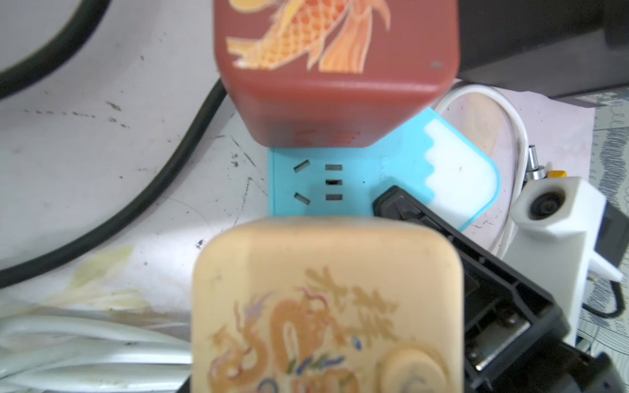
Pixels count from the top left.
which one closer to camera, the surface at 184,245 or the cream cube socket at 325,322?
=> The cream cube socket at 325,322
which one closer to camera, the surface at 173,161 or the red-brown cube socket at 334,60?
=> The red-brown cube socket at 334,60
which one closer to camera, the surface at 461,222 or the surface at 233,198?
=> The surface at 461,222
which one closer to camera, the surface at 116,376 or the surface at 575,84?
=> The surface at 116,376
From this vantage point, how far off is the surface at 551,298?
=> 98 mm
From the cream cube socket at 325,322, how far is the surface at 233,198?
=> 112 mm
